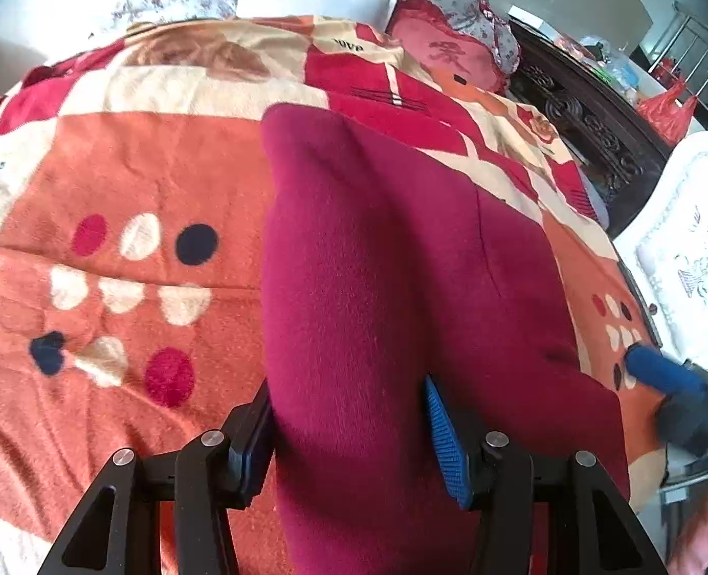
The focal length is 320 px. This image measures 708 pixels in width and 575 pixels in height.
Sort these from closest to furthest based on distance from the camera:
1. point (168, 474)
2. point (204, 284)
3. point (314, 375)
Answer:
point (168, 474), point (314, 375), point (204, 284)

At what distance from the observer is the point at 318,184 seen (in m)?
0.133

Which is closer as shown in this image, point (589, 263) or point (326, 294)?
point (326, 294)

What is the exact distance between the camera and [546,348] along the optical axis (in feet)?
0.496

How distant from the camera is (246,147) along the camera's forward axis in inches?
8.29

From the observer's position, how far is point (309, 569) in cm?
7.7

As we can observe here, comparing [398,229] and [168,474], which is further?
[398,229]

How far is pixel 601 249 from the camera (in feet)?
1.271

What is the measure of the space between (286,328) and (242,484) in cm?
5.6

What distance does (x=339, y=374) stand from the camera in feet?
0.328

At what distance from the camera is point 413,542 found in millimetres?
82

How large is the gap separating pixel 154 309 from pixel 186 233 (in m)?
0.054

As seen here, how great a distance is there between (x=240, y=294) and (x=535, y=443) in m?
0.175

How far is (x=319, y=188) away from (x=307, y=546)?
0.142 m

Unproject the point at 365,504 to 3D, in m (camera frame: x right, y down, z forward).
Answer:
(0.004, 0.071, 0.086)

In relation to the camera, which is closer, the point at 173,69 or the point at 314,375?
the point at 314,375

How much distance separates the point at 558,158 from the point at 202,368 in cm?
74.7

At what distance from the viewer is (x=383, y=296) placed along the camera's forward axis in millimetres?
118

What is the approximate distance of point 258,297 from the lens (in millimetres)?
169

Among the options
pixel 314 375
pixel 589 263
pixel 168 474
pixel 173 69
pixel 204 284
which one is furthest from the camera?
pixel 589 263

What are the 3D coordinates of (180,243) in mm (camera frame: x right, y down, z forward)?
(-105, -28, 171)

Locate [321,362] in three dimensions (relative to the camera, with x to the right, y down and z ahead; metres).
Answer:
(-0.011, 0.025, 0.102)

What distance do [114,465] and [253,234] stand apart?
155 mm
